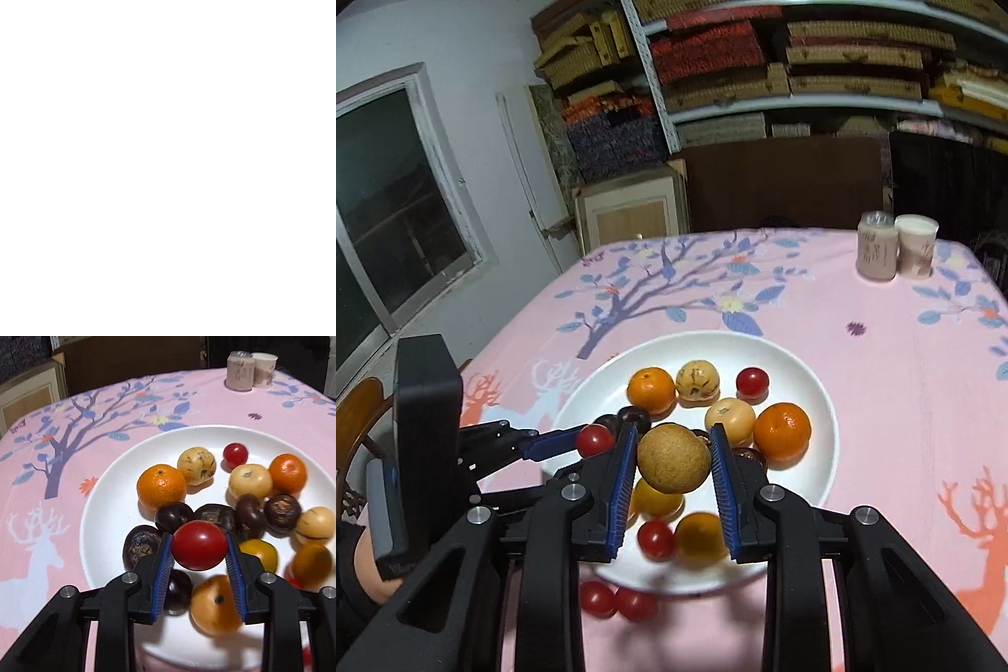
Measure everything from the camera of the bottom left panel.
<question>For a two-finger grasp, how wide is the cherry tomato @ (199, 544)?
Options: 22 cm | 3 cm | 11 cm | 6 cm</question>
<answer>3 cm</answer>
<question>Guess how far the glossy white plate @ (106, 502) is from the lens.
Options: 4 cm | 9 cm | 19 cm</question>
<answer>19 cm</answer>
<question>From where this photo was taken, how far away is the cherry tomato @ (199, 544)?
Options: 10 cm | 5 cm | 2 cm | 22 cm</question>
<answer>10 cm</answer>
